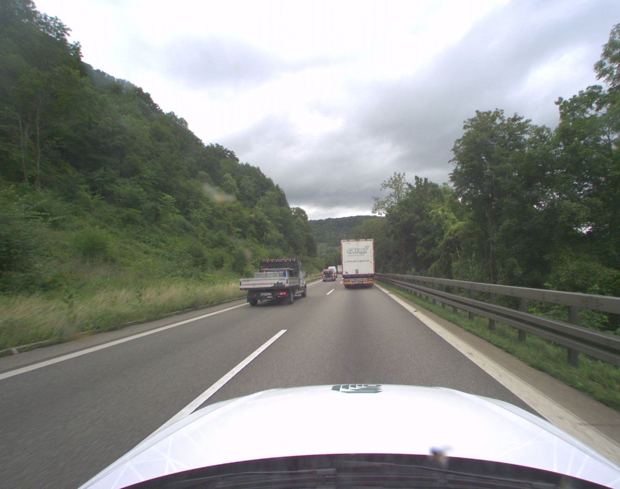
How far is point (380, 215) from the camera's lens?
56956 mm

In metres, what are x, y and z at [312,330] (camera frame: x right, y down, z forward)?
(0.12, 2.22, 7.76)

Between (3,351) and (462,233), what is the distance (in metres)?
22.6

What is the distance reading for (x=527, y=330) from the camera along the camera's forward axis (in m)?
4.61

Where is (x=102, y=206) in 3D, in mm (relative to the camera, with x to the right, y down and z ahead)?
(-35209, -6239, 59311)

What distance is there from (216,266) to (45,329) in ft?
183

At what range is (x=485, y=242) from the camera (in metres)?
19.3

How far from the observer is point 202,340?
286 inches

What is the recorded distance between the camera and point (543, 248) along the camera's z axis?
15.0 meters

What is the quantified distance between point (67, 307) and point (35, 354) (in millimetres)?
2541

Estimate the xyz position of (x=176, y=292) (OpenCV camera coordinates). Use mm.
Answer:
(-5690, 2133, 14099)

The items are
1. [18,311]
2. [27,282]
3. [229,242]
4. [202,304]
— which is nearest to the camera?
[18,311]

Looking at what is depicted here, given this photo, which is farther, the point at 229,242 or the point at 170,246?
the point at 229,242

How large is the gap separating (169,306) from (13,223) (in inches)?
272

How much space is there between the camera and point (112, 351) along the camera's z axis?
6651 mm

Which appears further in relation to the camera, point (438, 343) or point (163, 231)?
point (163, 231)

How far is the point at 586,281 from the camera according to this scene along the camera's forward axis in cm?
1070

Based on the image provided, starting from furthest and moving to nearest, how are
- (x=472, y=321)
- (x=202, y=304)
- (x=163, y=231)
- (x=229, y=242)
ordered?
1. (x=229, y=242)
2. (x=163, y=231)
3. (x=202, y=304)
4. (x=472, y=321)

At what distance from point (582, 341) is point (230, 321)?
909 centimetres

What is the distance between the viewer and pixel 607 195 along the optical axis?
11.2 meters

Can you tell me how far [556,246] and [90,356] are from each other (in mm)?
16811

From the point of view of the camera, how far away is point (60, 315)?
8719 millimetres

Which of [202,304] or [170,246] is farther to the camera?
[170,246]
